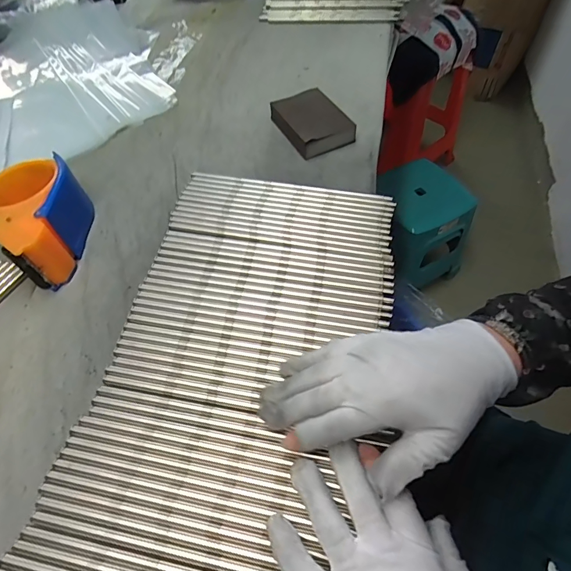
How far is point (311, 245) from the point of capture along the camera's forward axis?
1.236 ft

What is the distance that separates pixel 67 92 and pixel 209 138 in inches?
9.93

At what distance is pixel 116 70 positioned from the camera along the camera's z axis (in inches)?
23.41

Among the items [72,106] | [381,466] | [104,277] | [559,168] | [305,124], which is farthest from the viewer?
[559,168]

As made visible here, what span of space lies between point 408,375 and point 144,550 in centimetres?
19.8

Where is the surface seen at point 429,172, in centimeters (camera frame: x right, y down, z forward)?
(41.2, -32.2, 109.6)

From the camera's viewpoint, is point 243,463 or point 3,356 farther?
point 3,356

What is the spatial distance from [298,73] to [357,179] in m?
0.240

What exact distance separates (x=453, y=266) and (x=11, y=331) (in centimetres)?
116.5

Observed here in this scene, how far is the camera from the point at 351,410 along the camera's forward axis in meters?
0.240

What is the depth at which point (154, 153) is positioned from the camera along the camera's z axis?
479 millimetres

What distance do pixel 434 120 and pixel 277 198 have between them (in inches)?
58.75

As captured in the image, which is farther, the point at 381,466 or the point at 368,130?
the point at 368,130

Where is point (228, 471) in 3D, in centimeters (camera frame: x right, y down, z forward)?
(-3.9, 12.8, 26.5)

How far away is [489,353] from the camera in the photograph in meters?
0.248

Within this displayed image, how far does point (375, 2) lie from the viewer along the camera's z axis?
67.5 cm

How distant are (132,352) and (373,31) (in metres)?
0.639

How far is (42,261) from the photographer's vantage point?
0.341 meters

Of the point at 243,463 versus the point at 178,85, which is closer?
the point at 243,463

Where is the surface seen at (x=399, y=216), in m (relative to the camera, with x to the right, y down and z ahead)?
(0.297, -0.182, 1.006)

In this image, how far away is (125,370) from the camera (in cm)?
31.2

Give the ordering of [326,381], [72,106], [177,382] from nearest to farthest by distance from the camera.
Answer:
1. [326,381]
2. [177,382]
3. [72,106]

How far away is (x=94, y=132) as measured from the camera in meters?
0.501
